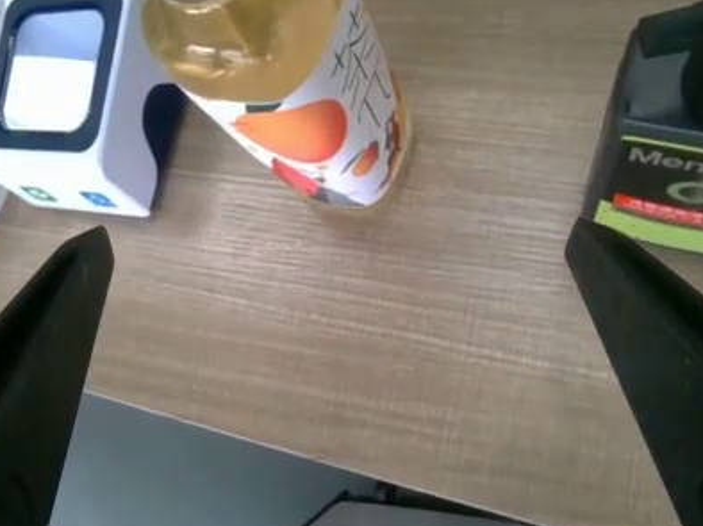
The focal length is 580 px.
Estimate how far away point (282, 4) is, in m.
0.166
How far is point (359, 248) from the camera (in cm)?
29.4
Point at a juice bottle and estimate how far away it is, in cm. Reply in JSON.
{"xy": [293, 61], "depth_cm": 17.5}
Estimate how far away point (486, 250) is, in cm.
27.1
